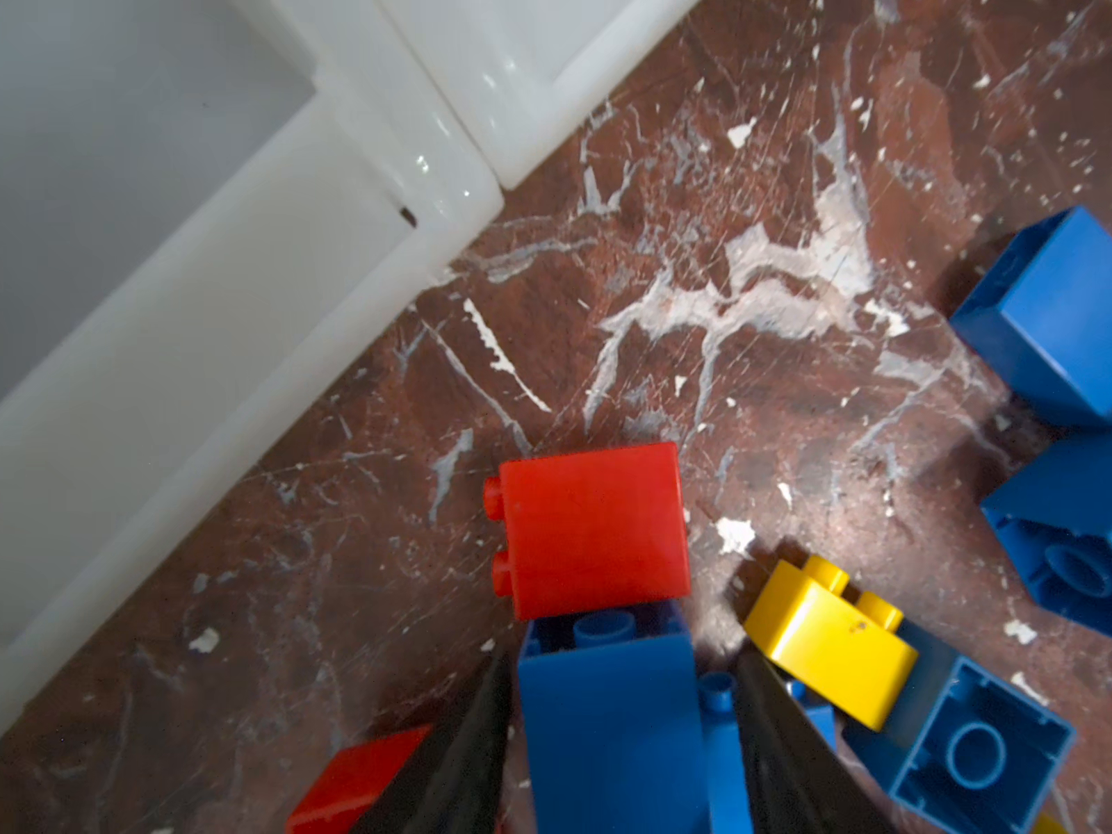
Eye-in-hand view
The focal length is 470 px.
What's the long red lego near x=591, y=508's width? Tell me briefly.
Answer: 3.8 cm, roughly.
What's the distance from my viewpoint to the yellow lego near x=832, y=641? Tell me briefly.
Answer: About 10.4 cm from the camera.
